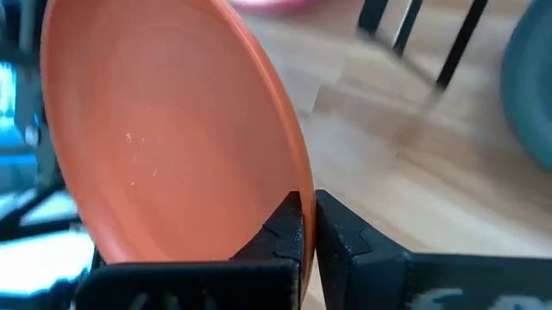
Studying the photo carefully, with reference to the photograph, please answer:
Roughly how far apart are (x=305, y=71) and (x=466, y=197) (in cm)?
23.0

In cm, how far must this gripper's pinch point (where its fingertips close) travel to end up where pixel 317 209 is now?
2.0

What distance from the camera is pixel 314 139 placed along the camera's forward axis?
359 millimetres

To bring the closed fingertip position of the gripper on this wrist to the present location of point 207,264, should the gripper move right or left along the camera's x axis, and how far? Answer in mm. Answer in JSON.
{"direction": "left", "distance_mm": 20}

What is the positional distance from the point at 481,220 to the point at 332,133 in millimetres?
173

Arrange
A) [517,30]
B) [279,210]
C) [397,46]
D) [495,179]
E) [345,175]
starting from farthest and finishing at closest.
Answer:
[345,175] > [495,179] > [517,30] > [397,46] > [279,210]

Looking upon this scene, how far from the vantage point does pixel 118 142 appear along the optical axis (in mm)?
187

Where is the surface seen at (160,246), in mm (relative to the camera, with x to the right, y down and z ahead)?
(-81, 61, 185)

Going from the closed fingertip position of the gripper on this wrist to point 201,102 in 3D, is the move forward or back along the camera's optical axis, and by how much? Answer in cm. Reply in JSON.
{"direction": "forward", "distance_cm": 3.4}

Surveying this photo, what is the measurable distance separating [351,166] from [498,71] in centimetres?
16.2

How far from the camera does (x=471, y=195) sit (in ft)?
0.834

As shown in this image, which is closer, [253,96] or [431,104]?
[253,96]

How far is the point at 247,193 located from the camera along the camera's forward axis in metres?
0.139

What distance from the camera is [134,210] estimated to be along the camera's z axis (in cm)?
19.3

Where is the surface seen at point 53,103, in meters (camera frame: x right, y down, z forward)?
(-0.156, -0.035, 0.188)

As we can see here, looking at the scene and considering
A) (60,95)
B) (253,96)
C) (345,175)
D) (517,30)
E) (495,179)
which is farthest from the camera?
(345,175)

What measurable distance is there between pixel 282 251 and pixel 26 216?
2.522ft

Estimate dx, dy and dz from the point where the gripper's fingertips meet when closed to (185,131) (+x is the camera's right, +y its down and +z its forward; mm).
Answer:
(-65, -32, 48)

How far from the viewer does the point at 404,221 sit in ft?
0.957

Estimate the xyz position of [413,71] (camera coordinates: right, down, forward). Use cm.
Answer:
(13.4, -8.4, 28.2)

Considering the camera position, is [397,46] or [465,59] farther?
[465,59]

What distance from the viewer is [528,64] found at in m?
0.214

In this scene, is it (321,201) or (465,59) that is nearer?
(321,201)

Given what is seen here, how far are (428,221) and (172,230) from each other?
0.239 m

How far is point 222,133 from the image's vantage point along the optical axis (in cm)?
14.1

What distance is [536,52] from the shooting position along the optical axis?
0.212 meters

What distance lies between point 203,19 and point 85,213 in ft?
0.550
